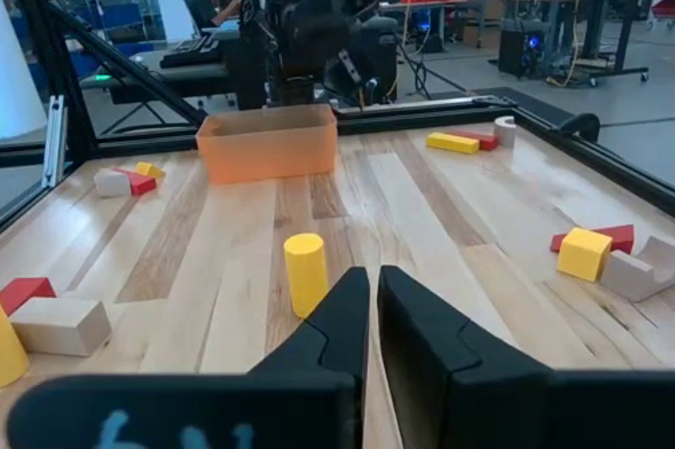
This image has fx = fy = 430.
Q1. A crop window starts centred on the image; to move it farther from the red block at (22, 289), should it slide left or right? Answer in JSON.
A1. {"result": "right"}

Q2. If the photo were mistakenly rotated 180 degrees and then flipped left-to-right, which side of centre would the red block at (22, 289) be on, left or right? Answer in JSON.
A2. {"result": "left"}

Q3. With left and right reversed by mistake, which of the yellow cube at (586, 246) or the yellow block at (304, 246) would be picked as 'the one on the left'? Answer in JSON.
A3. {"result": "the yellow cube"}

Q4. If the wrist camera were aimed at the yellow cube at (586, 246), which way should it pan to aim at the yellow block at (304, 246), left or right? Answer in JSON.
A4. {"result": "left"}

